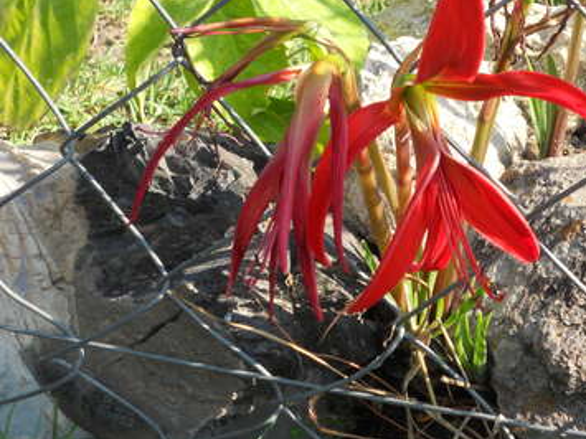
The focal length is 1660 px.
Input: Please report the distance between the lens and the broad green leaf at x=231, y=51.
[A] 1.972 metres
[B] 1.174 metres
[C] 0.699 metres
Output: C
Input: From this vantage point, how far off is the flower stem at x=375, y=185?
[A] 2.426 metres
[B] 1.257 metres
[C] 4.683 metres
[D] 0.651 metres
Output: D
